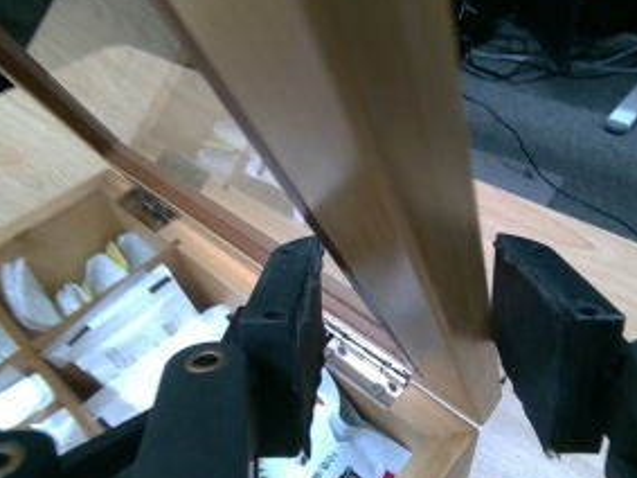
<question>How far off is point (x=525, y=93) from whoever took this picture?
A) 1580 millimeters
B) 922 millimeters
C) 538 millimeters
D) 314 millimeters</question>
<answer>A</answer>
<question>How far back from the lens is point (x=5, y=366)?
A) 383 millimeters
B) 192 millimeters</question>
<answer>B</answer>
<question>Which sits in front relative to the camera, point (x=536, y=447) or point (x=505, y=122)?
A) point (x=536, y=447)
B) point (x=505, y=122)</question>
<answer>A</answer>
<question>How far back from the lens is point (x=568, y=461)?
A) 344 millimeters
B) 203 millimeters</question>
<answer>B</answer>
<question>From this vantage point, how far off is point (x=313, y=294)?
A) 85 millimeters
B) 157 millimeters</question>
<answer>A</answer>
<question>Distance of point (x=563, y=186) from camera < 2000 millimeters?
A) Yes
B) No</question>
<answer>A</answer>
